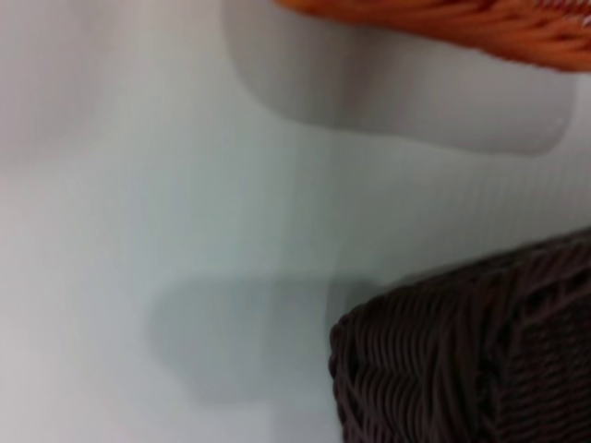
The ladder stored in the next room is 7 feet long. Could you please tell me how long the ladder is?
7 feet
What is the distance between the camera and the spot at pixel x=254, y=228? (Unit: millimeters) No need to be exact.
234 mm
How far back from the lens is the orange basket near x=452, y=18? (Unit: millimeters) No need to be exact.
163 mm
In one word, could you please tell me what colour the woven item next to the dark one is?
Orange
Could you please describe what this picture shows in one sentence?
The picture shows parts of an orange woven basket and a dark brown woven basket on a plain white surface, with soft shadows beside them.
